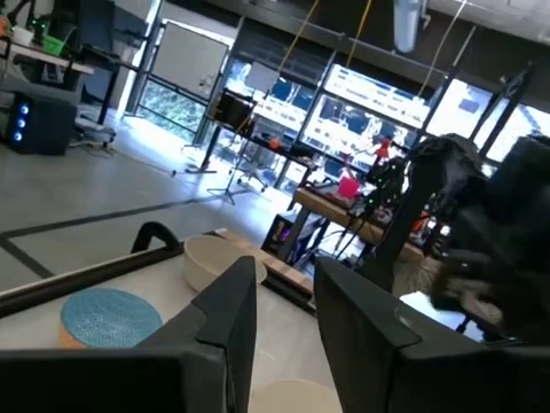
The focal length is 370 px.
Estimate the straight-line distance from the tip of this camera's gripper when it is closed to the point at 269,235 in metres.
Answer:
2.480

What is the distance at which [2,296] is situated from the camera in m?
0.419

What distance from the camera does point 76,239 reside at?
1.881m

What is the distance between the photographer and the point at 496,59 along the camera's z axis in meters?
3.799

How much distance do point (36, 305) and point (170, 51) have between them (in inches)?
174.68

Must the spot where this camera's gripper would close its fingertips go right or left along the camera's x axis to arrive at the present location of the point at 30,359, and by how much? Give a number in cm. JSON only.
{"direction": "left", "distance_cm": 2.6}

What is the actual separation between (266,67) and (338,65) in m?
0.795

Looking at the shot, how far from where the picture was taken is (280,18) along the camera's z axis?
4172 mm

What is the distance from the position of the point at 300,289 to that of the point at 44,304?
1.721ft

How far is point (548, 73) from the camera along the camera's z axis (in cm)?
371.9

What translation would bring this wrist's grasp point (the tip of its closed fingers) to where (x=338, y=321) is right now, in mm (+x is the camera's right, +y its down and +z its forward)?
(11, 6, -26)

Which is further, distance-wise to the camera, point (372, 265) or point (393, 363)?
point (372, 265)

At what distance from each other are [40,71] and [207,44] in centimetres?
215.0

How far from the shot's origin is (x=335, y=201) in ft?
7.043

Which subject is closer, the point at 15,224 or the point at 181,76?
the point at 15,224

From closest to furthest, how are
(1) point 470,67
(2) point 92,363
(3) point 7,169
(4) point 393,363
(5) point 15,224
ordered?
(2) point 92,363, (4) point 393,363, (5) point 15,224, (3) point 7,169, (1) point 470,67

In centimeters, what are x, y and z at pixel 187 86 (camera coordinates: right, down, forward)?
(-102.7, -139.7, 427.7)

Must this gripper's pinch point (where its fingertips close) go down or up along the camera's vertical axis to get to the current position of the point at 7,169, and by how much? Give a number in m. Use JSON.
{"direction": "up", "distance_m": 0.256}

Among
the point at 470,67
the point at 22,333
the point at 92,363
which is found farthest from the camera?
the point at 470,67

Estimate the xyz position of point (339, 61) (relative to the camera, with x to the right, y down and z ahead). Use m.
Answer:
(0.697, -1.577, 4.093)

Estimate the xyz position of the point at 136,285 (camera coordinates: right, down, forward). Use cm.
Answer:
(-22.5, 12.8, 58.9)

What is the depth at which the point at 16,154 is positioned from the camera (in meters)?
2.482

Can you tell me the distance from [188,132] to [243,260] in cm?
441.2

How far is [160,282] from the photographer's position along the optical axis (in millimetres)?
630

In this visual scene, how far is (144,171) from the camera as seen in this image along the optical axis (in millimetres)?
3534

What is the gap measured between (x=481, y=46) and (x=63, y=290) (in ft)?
14.476

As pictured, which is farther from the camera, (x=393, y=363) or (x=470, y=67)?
(x=470, y=67)
